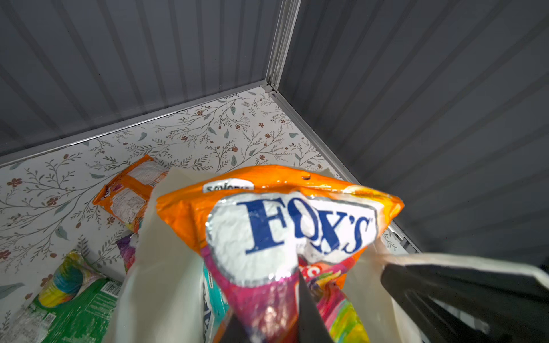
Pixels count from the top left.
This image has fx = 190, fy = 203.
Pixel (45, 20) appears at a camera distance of 12 in.
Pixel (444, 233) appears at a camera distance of 19 in.
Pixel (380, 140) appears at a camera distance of 20 in.
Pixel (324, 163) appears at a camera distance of 22 in.
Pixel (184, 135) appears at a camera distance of 19 in.
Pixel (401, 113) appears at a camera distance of 17 in.
